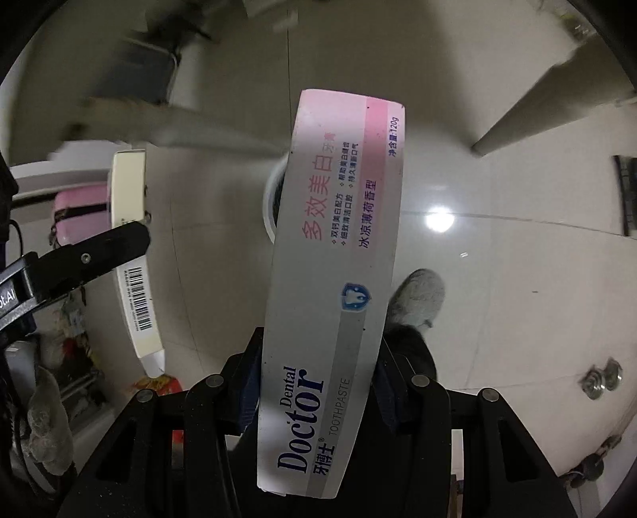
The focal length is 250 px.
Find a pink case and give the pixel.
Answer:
(75, 214)

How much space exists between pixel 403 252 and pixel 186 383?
1.220 m

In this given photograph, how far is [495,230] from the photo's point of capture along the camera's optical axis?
50.9 cm

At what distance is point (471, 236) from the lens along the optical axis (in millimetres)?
536

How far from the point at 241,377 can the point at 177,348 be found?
3.860 ft

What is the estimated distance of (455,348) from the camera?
0.619 meters

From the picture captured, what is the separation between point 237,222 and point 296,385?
70.8 centimetres

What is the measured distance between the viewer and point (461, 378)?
63.2cm

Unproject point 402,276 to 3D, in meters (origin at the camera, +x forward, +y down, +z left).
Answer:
(0.619, 0.018, -0.227)

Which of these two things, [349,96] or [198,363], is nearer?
[349,96]

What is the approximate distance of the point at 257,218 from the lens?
70.6 cm

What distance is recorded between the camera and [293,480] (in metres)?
0.092

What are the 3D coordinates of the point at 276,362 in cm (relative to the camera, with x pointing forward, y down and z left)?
(9.1, 3.6, 1.6)

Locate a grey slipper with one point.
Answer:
(417, 298)

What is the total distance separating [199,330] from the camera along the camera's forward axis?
0.912 meters

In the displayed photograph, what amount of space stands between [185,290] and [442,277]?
905 mm

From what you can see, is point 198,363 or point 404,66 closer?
point 404,66

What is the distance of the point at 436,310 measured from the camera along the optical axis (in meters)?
0.611

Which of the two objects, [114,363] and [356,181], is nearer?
[356,181]
